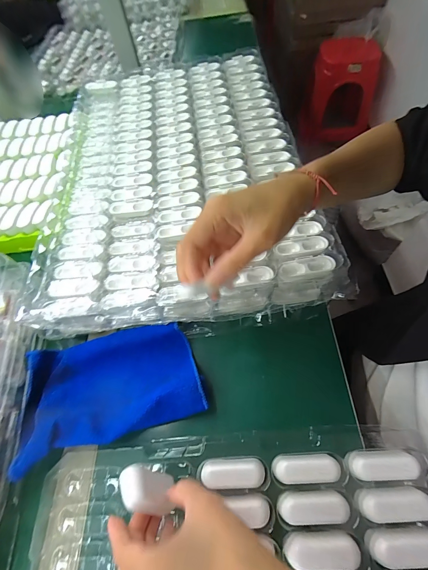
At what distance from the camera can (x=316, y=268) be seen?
1.090ft

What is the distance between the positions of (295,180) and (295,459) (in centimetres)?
27.0

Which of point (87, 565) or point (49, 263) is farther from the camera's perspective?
point (49, 263)

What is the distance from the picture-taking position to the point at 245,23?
0.919 meters

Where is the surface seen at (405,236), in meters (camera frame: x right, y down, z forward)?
(0.686, -0.174, 0.976)

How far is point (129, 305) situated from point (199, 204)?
18.0 centimetres

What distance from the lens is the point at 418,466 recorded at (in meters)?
0.257

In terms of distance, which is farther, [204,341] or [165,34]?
[165,34]

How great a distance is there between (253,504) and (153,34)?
1.205 metres

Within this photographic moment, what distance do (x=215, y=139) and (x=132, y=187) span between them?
6.84 inches

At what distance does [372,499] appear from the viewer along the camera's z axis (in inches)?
9.98

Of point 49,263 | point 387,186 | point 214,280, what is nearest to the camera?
point 214,280

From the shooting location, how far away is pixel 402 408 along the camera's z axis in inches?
13.44

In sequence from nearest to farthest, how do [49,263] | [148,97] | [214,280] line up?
1. [214,280]
2. [49,263]
3. [148,97]

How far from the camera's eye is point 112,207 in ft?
1.382

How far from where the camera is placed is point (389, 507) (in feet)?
0.813

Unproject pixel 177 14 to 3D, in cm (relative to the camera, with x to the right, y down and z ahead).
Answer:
(-12.7, -94.9, 95.4)

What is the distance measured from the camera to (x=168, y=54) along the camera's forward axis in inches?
30.14

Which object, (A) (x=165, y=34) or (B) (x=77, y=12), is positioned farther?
(B) (x=77, y=12)

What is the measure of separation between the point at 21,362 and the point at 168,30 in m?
1.054

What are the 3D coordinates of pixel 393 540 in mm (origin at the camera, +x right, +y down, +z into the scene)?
(158, 225, 239)

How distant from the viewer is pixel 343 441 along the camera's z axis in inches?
11.74

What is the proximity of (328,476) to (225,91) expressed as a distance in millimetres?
643
